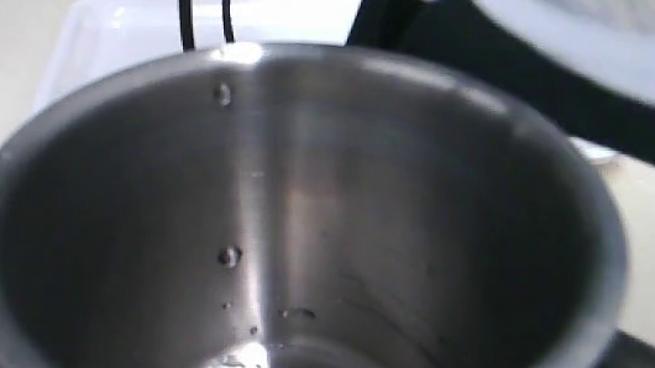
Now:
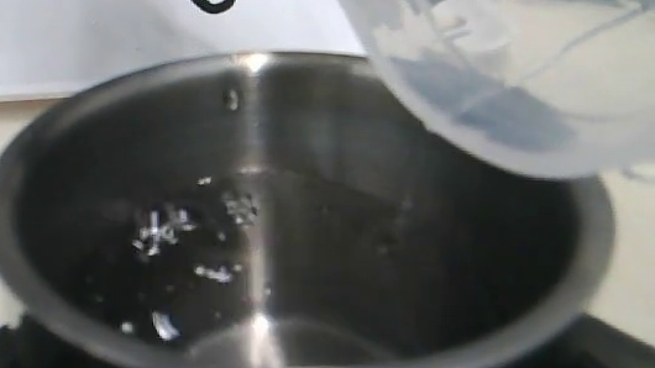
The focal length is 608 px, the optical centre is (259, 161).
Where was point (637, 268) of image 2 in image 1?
out of view
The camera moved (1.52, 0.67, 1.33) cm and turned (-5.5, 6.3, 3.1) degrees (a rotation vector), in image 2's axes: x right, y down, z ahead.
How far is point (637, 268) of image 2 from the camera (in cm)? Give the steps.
Match in image 1: out of view, so can't triangulate
Depth by eye: about 19.5 cm
